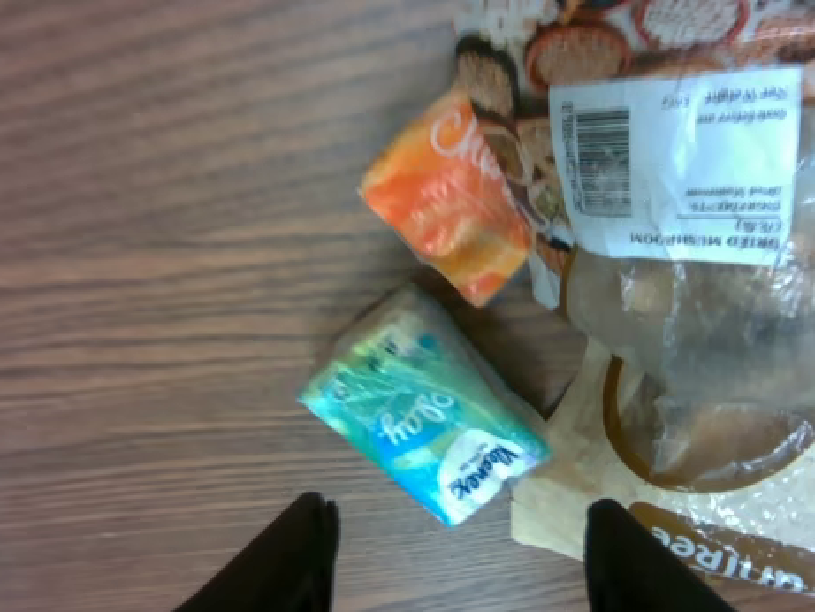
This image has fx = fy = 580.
From what you can see on screen, is the teal packet at 405,391 up or down from the white label at 674,147?
=> Down
In relation to the teal packet at 405,391, is the white label at 674,147 right or left in the image?
=> Right
Robot gripper fingers open to 80 millimeters: is the teal packet at 405,391 narrow enough to fit between them? (Y/N)
=> Y
Is the white label at 674,147 narrow enough for the jaws at an opening of 37 millimeters? (Y/N)
=> N
Compared with the white label at 674,147, is the teal packet at 405,391 closer to the camera or farther from it?
=> Farther
